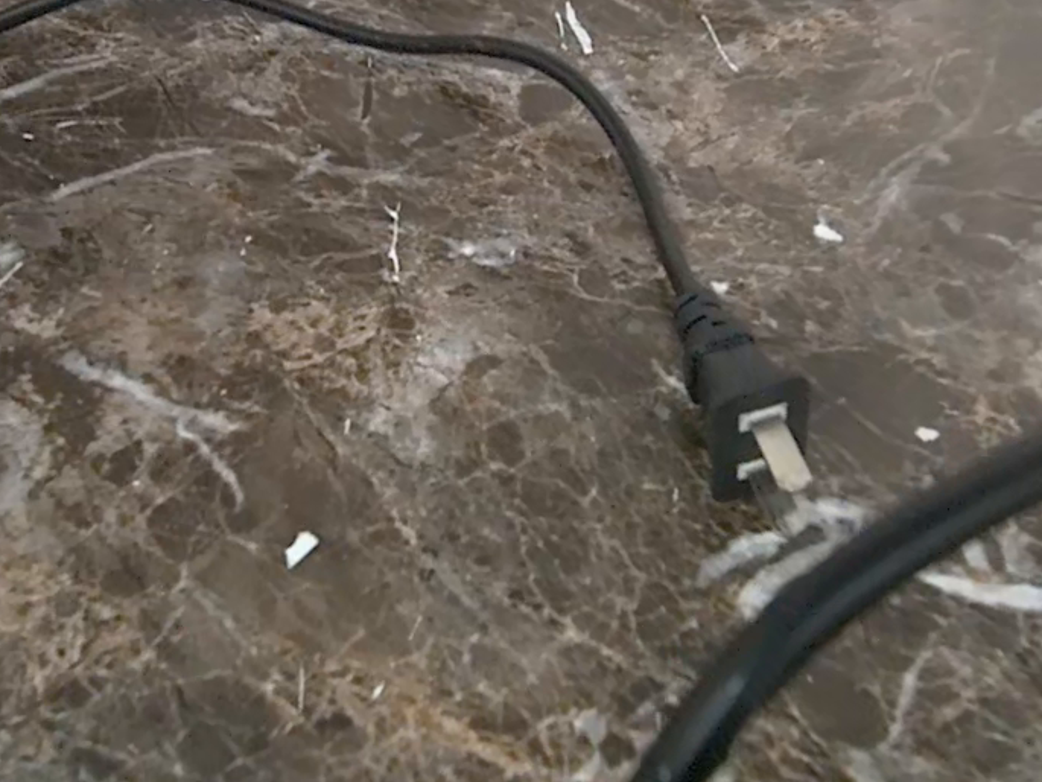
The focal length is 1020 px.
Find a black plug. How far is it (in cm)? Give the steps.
Location: (755, 400)
Opposite edges: (698, 411), (808, 385)
Size in pixels = sqrt((808 - 698)**2 + (411 - 385)**2) = 113 px
True size ~ 2.0 cm
Distance = focal length * true size / size in pixels = 1020 * 2.0 / 113 = 18.1 cm
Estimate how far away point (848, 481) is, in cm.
20.0
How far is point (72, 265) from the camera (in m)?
0.247
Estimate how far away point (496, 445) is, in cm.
20.8
